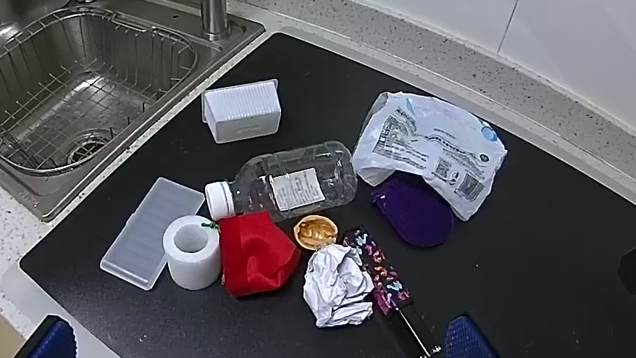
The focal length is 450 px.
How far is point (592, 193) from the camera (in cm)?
42.6
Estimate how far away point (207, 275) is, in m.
0.344
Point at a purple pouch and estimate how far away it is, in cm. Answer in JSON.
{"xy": [414, 214], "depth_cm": 39.5}
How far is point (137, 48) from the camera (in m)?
0.637
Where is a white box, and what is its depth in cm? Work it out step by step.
Location: (242, 111)
Endpoints: (204, 119), (280, 106)
Span in pixels = √((280 - 204)² + (119 - 106)²) = 77 px
True span ≈ 7.6 cm
Depth = focal length × true span / span in pixels = 450 × 7.6 / 77 = 44.4 cm
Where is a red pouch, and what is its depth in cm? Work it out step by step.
Location: (255, 254)
Endpoints: (252, 213), (265, 293)
Span in pixels = √((265 - 252)² + (293 - 213)²) = 81 px
True span ≈ 6.2 cm
Depth = focal length × true span / span in pixels = 450 × 6.2 / 81 = 34.4 cm
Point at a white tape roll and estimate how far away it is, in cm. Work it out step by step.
Location: (191, 251)
Endpoints: (189, 215), (194, 290)
Span in pixels = √((194 - 189)² + (290 - 215)²) = 75 px
True span ≈ 6.0 cm
Depth = focal length × true span / span in pixels = 450 × 6.0 / 75 = 36.0 cm
